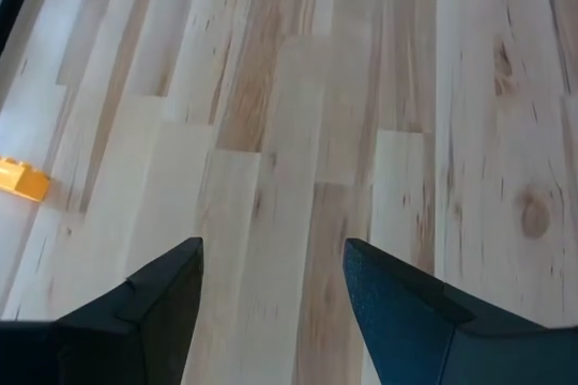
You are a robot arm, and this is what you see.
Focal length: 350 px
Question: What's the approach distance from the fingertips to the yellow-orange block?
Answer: 15.8cm.

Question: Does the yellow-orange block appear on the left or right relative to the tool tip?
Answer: Left, no doubt.

